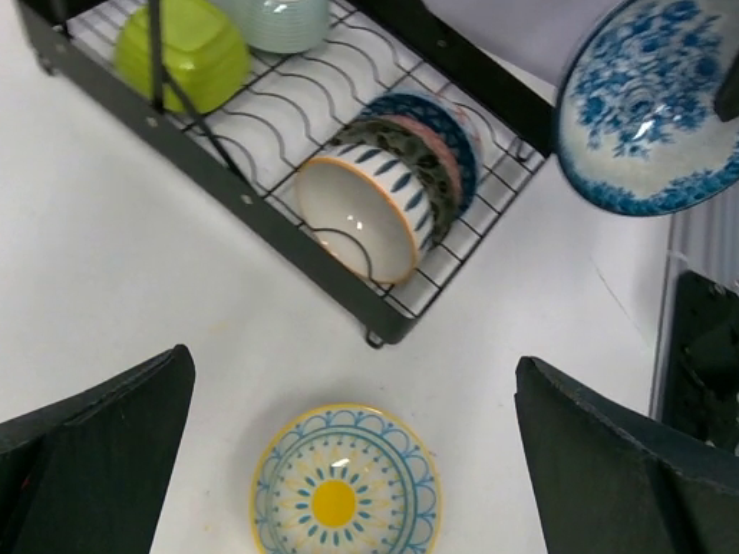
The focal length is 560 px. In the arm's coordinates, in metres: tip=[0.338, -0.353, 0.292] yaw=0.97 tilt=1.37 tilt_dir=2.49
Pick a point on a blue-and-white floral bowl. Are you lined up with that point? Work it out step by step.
Blue-and-white floral bowl: at (643, 144)
Going straight down, the gripper lands at: (272, 495)
Offset right in the picture ~ 0.160 m
Offset up in the picture ~ 0.157 m
Picture right, in the arm's axes = (cos(yaw), sin(yaw)) = (cos(0.97), sin(0.97)) = (0.565, 0.825)
Picture up, in the arm's axes = (-sin(yaw), cos(yaw)) = (-0.825, 0.565)
Move = offset right * picture right + offset up * picture up = 0.160 * (0.565, 0.825) + 0.157 * (-0.825, 0.565) = (-0.039, 0.221) m
New position = tip + move = (0.338, -0.353) + (-0.039, 0.221) = (0.299, -0.132) m
Length of the move = sqrt((-0.039)**2 + 0.221**2) = 0.224 m
Lined up (within 0.02 m)? 0.224 >= 0.02, so no
